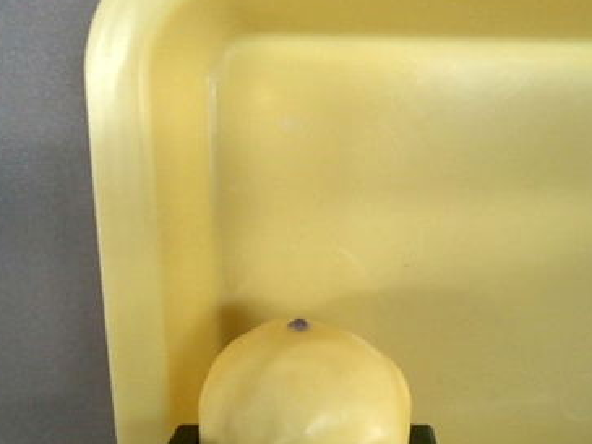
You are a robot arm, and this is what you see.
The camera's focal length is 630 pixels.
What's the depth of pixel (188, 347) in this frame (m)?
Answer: 0.186 m
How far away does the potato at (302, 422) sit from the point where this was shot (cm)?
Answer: 12.8 cm
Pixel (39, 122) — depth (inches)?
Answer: 7.3 in
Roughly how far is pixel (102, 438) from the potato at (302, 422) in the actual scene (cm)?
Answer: 10.0 cm
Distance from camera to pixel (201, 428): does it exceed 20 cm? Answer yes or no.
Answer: No
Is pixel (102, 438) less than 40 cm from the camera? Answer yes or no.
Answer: Yes
